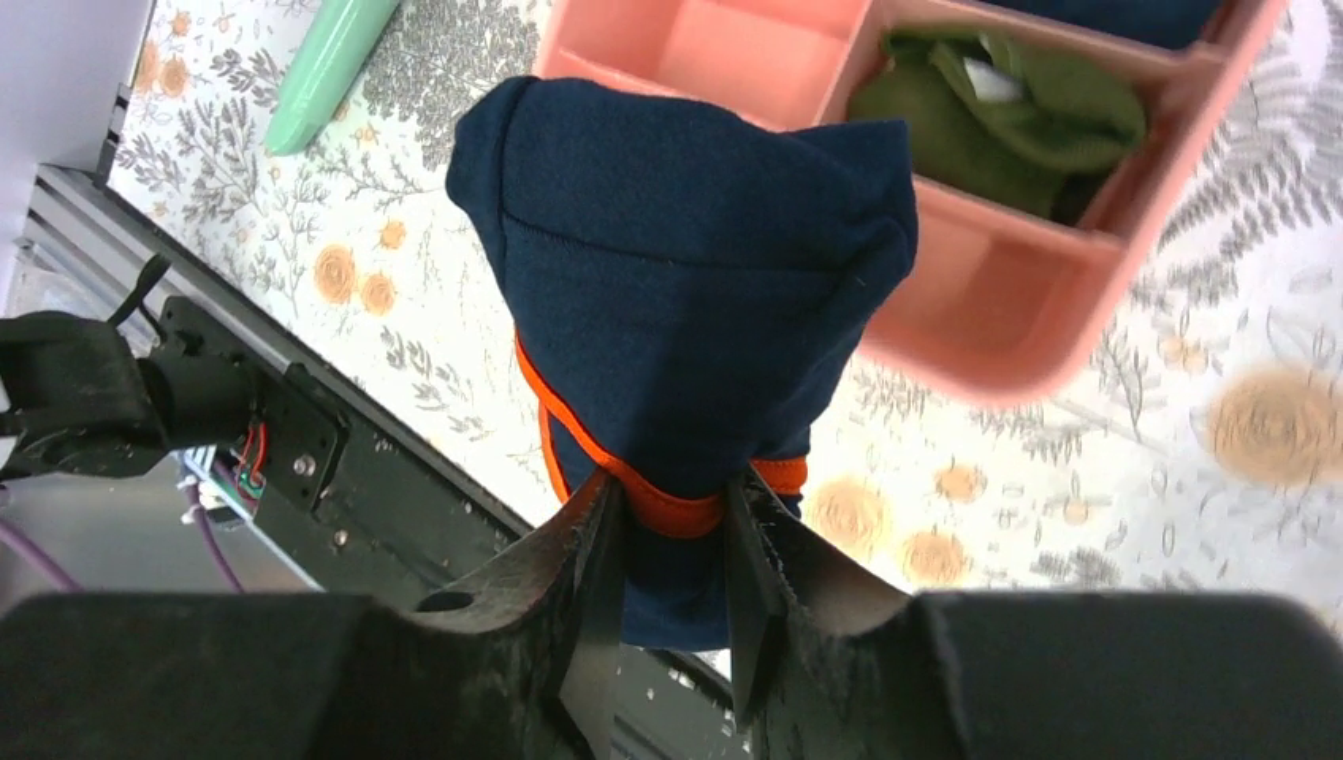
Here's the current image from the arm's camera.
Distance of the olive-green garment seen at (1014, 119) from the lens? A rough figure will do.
around 9 in
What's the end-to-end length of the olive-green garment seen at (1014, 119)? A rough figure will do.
around 4 in
